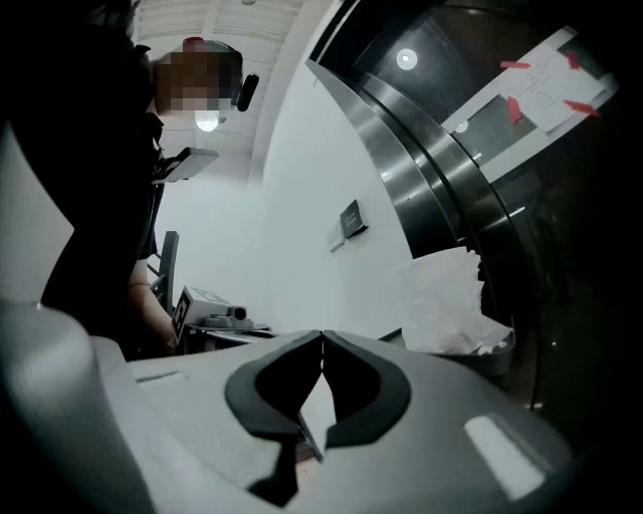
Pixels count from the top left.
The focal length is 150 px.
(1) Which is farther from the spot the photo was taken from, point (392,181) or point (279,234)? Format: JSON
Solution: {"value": "point (279,234)"}
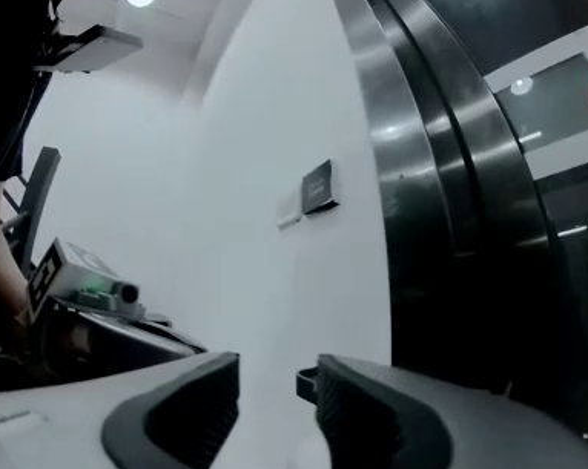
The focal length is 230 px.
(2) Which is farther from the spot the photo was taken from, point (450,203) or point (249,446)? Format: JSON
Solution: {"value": "point (249,446)"}
